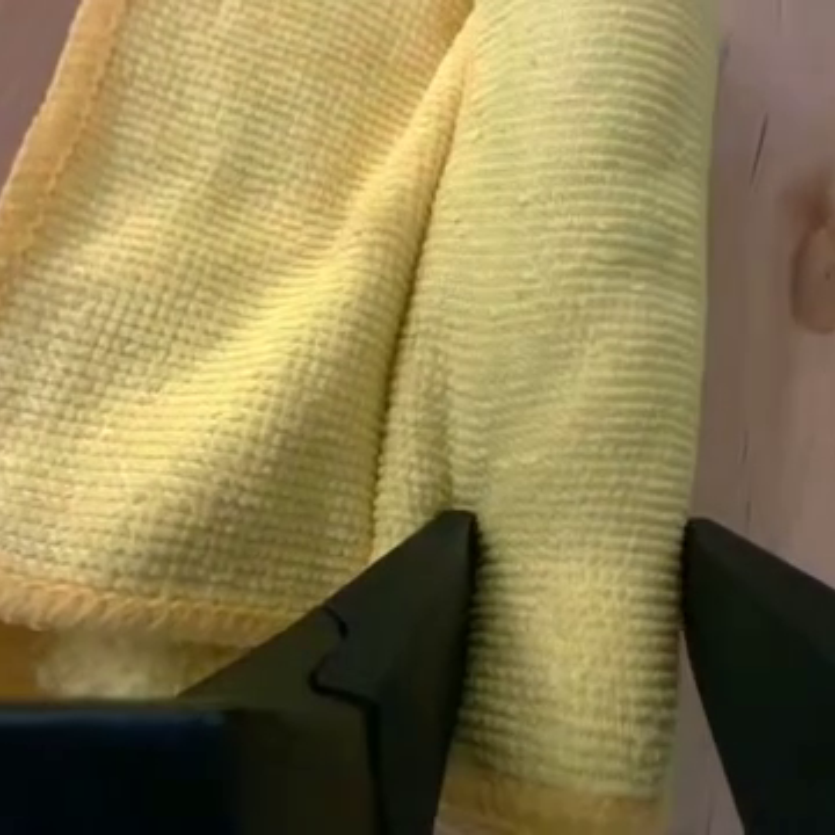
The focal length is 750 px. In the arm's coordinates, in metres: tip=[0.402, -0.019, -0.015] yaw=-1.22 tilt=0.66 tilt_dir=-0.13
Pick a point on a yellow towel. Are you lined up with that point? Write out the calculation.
Yellow towel: at (578, 465)
Spot straight below the gripper: (585, 554)
Gap right in the picture ≈ -0.007 m
Gap up in the picture ≈ 0.010 m
Picture right, in the arm's axes = (cos(yaw), sin(yaw)) = (cos(-1.22), sin(-1.22)) = (0.344, -0.939)
Picture up, in the arm's axes = (-sin(yaw), cos(yaw)) = (0.939, 0.344)
Move = gap right × picture right + gap up × picture up = -0.007 × (0.344, -0.939) + 0.010 × (0.939, 0.344) = (0.007, 0.010) m
Goal = tip + move = (0.402, -0.019) + (0.007, 0.010) = (0.409, -0.009) m
Distance to move = √(0.007² + 0.010²) = 0.012 m
Lined up (within 0.02 m)? 0.012 < 0.02, so yes
